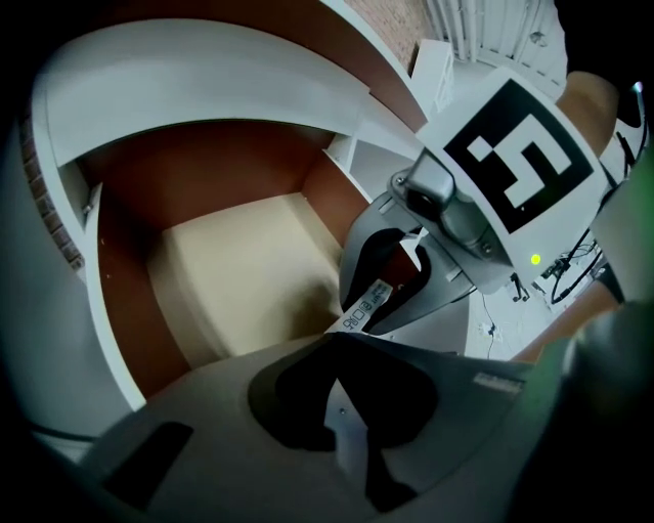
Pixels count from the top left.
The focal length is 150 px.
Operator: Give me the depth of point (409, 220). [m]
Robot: Around 0.098 meters.
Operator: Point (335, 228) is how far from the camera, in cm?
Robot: Its depth is about 27.3 centimeters.
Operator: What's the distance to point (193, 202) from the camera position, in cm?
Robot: I'd estimate 15.3 centimeters.
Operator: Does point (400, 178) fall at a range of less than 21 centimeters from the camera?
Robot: yes
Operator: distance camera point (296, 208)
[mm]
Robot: The camera is 270 millimeters from point (296, 208).
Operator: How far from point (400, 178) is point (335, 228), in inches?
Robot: Estimated: 7.4 inches.
